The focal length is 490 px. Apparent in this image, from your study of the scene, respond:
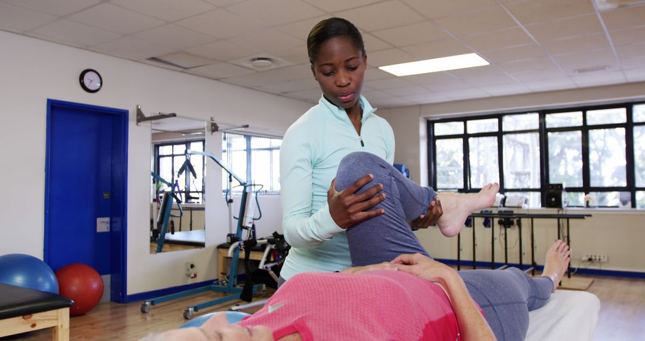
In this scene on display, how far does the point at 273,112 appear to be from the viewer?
646cm

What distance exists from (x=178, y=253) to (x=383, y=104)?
150 inches

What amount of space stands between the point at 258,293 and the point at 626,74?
4.75 m

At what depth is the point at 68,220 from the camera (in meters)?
4.43

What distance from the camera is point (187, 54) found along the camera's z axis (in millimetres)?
4543

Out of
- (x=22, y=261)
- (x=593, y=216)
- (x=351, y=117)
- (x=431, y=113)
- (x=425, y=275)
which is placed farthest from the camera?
(x=431, y=113)

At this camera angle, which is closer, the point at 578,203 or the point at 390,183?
the point at 390,183

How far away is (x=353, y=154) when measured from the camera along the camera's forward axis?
1.15m

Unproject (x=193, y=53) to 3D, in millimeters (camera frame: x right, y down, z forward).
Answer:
(-1187, -1072, 4520)

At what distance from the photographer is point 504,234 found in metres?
6.07

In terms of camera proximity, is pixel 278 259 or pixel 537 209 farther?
pixel 537 209

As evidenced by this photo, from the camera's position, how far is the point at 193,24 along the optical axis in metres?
3.74

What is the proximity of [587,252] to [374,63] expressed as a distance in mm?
3778

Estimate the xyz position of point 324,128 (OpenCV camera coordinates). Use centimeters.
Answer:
(1, -11, 126)

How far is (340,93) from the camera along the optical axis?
125 cm

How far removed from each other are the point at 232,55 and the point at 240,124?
1429 mm

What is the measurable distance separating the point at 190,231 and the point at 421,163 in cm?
371

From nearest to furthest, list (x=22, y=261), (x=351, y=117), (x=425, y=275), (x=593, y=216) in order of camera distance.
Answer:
(x=425, y=275)
(x=351, y=117)
(x=22, y=261)
(x=593, y=216)

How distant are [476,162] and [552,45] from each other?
303 cm

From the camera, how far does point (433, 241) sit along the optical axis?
24.0 ft

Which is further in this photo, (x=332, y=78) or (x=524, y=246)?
(x=524, y=246)

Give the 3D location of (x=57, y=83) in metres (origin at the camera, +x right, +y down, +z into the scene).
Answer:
(-2.23, -0.73, 4.15)

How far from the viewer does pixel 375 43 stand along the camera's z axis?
4.31 m
